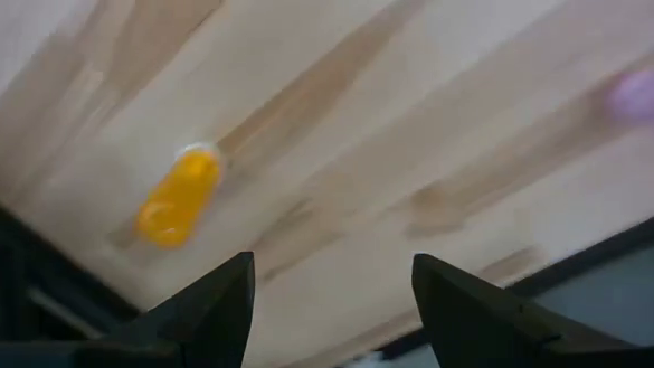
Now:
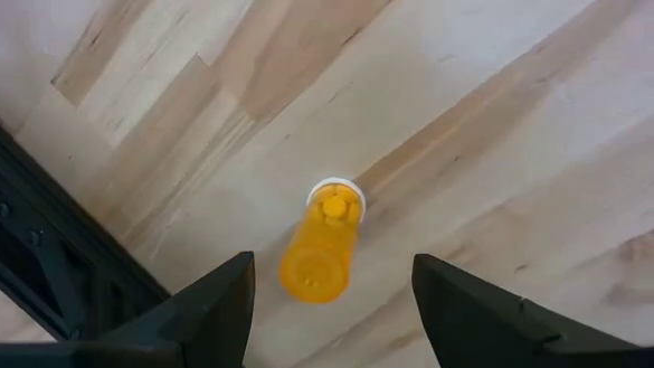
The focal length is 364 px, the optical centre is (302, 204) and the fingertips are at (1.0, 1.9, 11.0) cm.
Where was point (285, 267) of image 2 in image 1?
[146, 218]
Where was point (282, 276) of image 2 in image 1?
[140, 224]
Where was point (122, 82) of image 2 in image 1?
out of view
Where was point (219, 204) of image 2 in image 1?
[98, 165]
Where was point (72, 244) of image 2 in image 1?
out of view
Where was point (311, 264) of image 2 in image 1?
[173, 216]
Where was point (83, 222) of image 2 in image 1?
out of view
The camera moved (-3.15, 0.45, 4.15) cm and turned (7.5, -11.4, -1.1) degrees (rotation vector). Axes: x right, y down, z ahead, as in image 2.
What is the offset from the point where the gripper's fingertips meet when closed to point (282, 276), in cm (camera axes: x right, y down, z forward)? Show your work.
In image 1: (140, 224)
Lens distortion: small
Corrected for the turn = (140, 224) rotated by (-7.5, 11.4, 1.1) degrees = (218, 267)
Shift in x = 218 - 282 = -64 px
Pixels from centre = 218 - 302 = -84 px
Depth = (focal length * move right - pixels from centre * move ahead) / shift = (364 * (-3.15) - (-84) * 4.15) / (-64) = (-1146.6 - (-348.6)) / (-64) = -798 / (-64) = 12.5 cm
Right of the camera = (x - centre x) * depth / focal length = (282 - 302) * 12.5 / 364 = -0.7 cm
Down from the camera = (y - centre y) * depth / focal length = (276 - 204) * 12.5 / 364 = 2.5 cm
Offset = (right, down, depth) - fingertips = (-0.7, 2.5, 12.5) - (1.0, 1.9, 11.0) = (-1.7, 0.6, 1.5) cm
Would closing now pinch that exact spot? maybe
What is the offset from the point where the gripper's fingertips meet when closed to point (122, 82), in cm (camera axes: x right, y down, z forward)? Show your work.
In image 1: out of view, so can't triangulate
Depth ~ 17.4 cm
Right of the camera = (x - centre x) * depth / focal length = (122 - 302) * 17.4 / 364 = -8.6 cm
Down from the camera = (y - centre y) * depth / focal length = (82 - 204) * 17.4 / 364 = -5.8 cm
Offset = (right, down, depth) - fingertips = (-8.6, -5.8, 17.4) - (1.0, 1.9, 11.0) = (-9.6, -7.7, 6.4) cm
Would closing now pinch that exact spot? no
